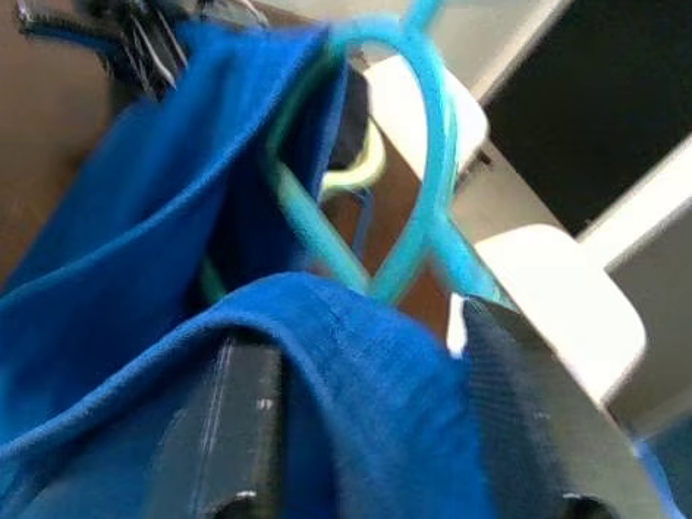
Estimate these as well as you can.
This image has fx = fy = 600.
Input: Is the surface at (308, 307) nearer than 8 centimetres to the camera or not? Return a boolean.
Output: false
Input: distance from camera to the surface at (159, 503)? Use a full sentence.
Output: The z-distance from the camera to the surface at (159, 503) is 7.0 centimetres.
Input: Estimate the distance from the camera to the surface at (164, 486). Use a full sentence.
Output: From the lens, the surface at (164, 486) is about 7.2 centimetres away.
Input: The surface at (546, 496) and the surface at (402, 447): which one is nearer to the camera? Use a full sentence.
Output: Looking at the surface at (546, 496) and the surface at (402, 447), what sits nearer the lens is the surface at (546, 496).
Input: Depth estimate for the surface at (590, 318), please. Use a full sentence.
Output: The surface at (590, 318) has a depth from the camera of 88.5 centimetres.
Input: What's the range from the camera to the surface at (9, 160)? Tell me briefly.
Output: The scene depth at the surface at (9, 160) is 50.0 centimetres.
